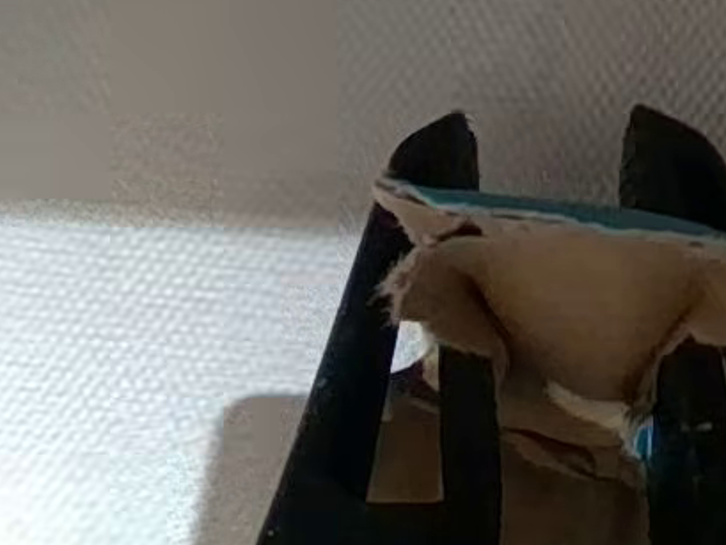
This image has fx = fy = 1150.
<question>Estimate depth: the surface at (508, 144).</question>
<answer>Close to 14.2 cm.</answer>
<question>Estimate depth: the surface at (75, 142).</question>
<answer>Close to 15.1 cm.</answer>
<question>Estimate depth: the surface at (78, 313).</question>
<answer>Close to 14.7 cm.</answer>
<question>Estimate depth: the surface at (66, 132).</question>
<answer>Close to 15.1 cm.</answer>
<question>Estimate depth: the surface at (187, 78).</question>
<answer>Close to 15.0 cm.</answer>
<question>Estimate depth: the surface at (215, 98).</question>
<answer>Close to 14.9 cm.</answer>
